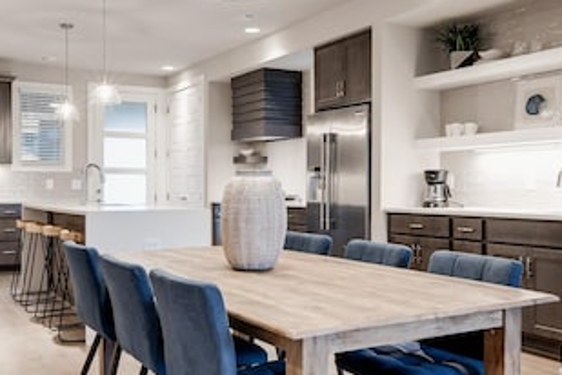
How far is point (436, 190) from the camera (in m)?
5.150
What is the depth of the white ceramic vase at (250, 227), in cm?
249.4
